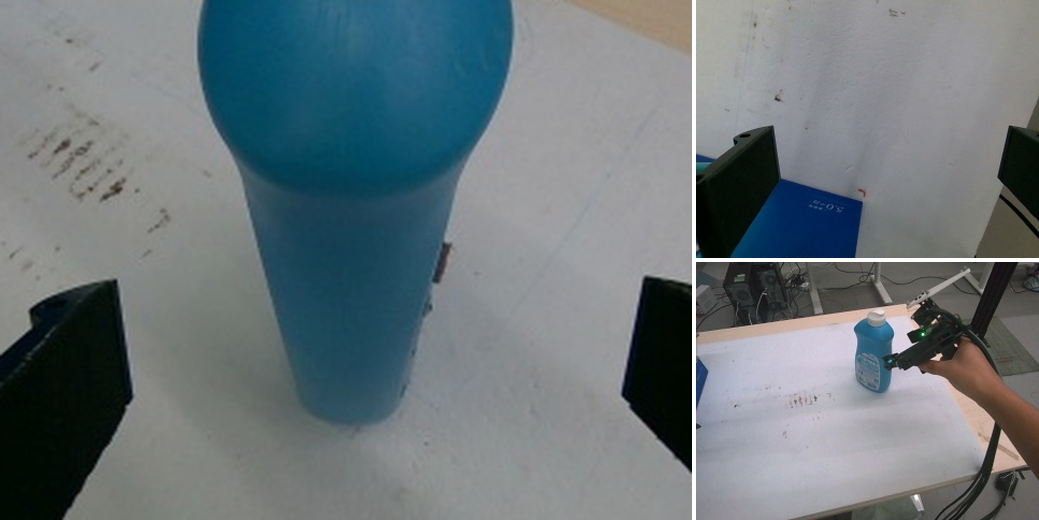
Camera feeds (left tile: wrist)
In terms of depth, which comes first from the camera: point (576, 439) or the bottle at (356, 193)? The bottle at (356, 193)
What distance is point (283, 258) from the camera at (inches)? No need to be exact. 4 inches
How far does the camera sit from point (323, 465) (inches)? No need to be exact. 8 inches
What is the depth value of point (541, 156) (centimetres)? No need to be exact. 28 centimetres
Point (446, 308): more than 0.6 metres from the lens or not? No
